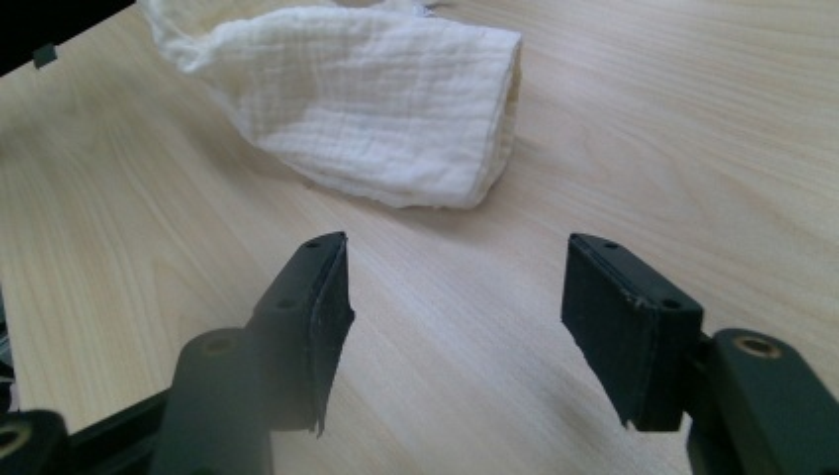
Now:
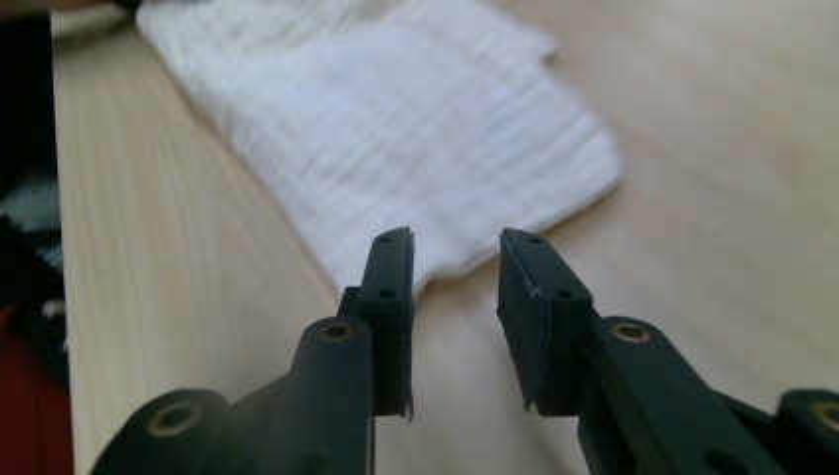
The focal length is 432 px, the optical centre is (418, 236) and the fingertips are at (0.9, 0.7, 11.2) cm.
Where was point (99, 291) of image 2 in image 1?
[45, 334]
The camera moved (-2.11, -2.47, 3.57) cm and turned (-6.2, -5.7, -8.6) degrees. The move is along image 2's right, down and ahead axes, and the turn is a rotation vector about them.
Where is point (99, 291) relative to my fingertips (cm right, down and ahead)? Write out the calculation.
Match in image 1: (45, 334)
Lens distortion: small
Without the rotation = (45, 334) rotated by (6.2, 5.7, 8.6) degrees = (112, 232)
Parallax in y = 232 - 291 = -59 px
Pixels from centre = 232 - 236 = -4 px
Depth = (focal length · move down - pixels from centre · move ahead) / parallax = (432 · (-2.47) - (-4) · 3.57) / (-59) = (-1067.04 - (-14.28)) / (-59) = -1052.76 / (-59) = 17.8 cm
Right of the camera = (x - centre x) · depth / focal length = (99 - 418) · 17.8 / 432 = -13.1 cm
Down from the camera = (y - centre y) · depth / focal length = (291 - 236) · 17.8 / 432 = 2.3 cm
From the fingertips = (right, down, depth) - fingertips = (-13.1, 2.3, 17.8) - (0.9, 0.7, 11.2) = (-14.0, 1.6, 6.6) cm
Between the fingers? no
